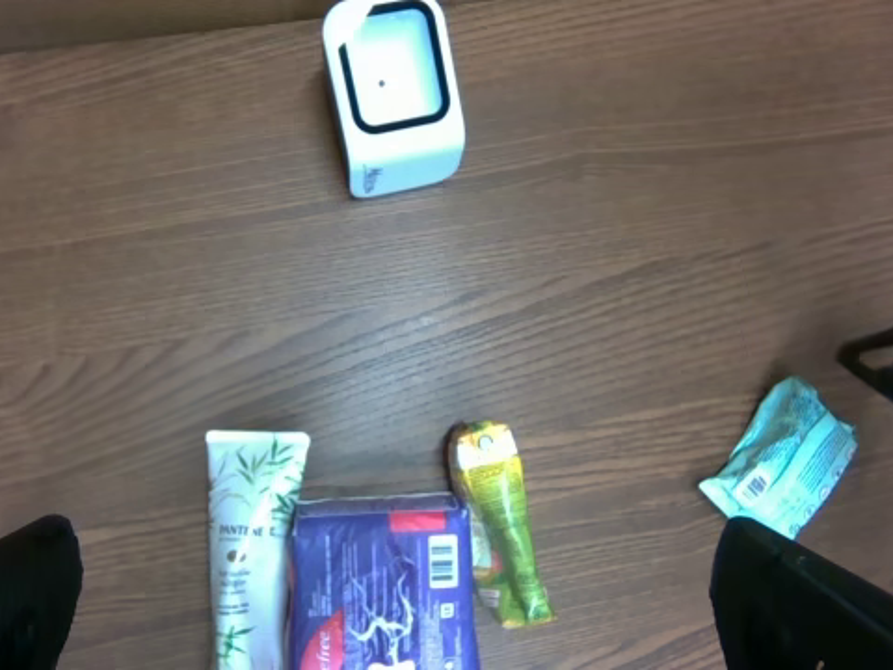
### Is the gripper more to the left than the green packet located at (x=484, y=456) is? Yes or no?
yes

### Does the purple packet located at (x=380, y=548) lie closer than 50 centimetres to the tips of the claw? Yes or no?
yes

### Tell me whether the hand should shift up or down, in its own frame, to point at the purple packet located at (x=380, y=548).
down

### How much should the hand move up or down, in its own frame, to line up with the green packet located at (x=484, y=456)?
down: 18.1 centimetres

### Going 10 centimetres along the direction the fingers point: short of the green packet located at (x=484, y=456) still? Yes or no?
yes

